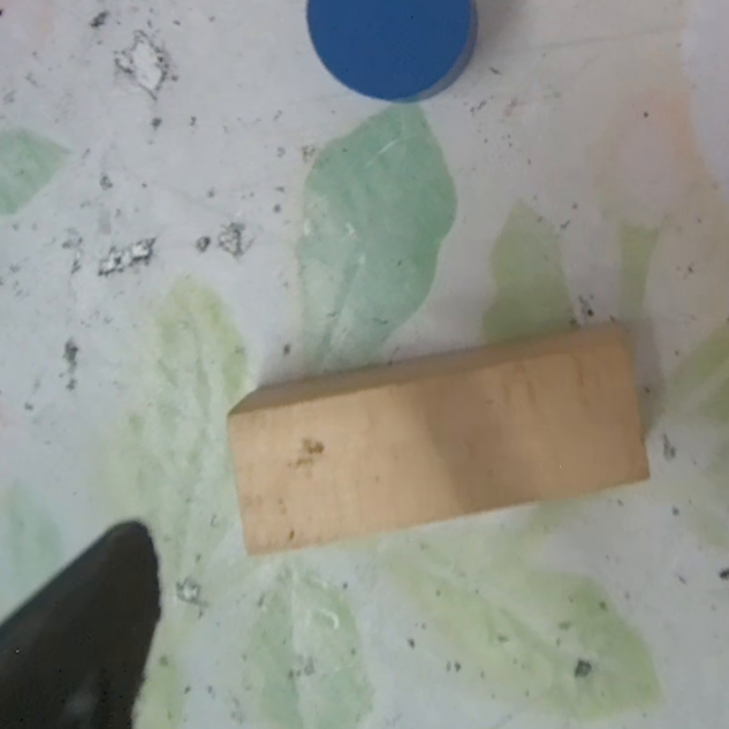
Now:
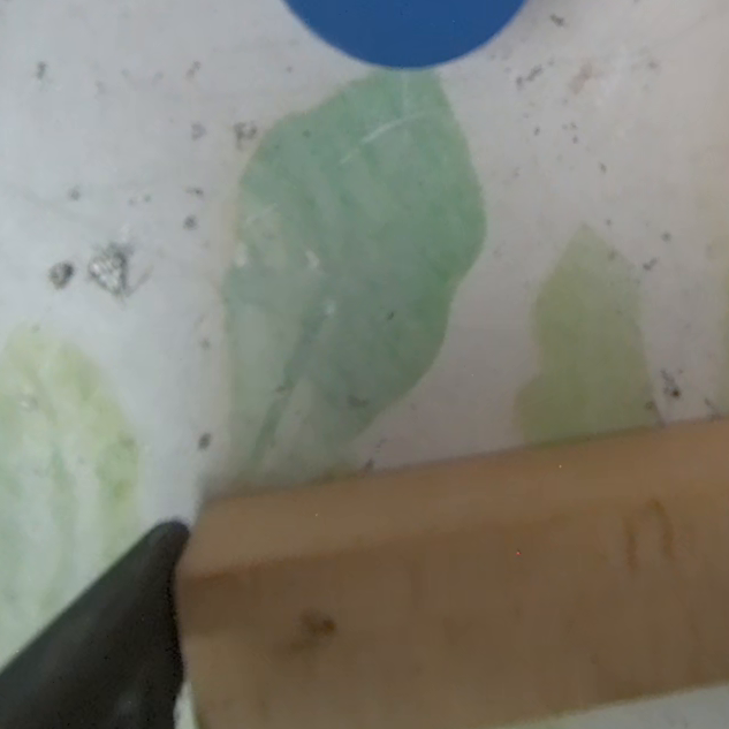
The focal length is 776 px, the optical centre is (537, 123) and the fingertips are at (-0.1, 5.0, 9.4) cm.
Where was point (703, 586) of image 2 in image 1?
[556, 423]
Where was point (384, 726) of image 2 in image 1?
[356, 518]
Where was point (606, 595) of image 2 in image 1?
[493, 428]
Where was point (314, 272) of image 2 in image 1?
[351, 236]
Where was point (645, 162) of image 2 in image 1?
[557, 157]
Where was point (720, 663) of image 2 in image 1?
[574, 480]
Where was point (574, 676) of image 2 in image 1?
[476, 485]
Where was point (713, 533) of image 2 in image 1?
[560, 386]
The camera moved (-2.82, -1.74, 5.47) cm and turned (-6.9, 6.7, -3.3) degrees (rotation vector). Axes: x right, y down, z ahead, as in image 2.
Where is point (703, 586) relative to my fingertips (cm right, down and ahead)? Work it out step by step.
Same point in image 1: (556, 423)
Lens distortion: small
Without the rotation = (556, 423) rotated by (6.9, -6.7, 3.3) degrees = (452, 319)
Shift in y = 319 - 586 = -267 px
Pixels from centre = 319 - 123 = 196 px
Depth = (focal length * move down - pixels from centre * move ahead) / shift = (776 * (-1.74) - 196 * 5.47) / (-267) = (-1350.24 - 1072.12) / (-267) = -2422.36 / (-267) = 9.1 cm
Right of the camera: about 1.9 cm
Down from the camera: about 5.0 cm
From the fingertips = (right, down, depth) - fingertips = (1.9, 5.0, 9.1) - (-0.1, 5.0, 9.4) = (2.0, 0.0, -0.3) cm
Between the fingers? maybe
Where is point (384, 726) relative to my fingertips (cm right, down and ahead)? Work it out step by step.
Same point in image 1: (356, 518)
Lens distortion: small
Without the rotation = (356, 518) rotated by (6.9, -6.7, 3.3) degrees = (250, 405)
Shift in y = 405 - 726 = -321 px
Pixels from centre = 405 - 123 = 282 px
Depth = (focal length * move down - pixels from centre * move ahead) / shift = (776 * (-1.74) - 282 * 5.47) / (-321) = (-1350.24 - 1542.54) / (-321) = -2892.78 / (-321) = 9.0 cm
Right of the camera: about -1.8 cm
Down from the camera: about 6.5 cm
From the fingertips = (right, down, depth) - fingertips = (-1.8, 6.5, 9.0) - (-0.1, 5.0, 9.4) = (-1.7, 1.5, -0.4) cm
Between the fingers? maybe
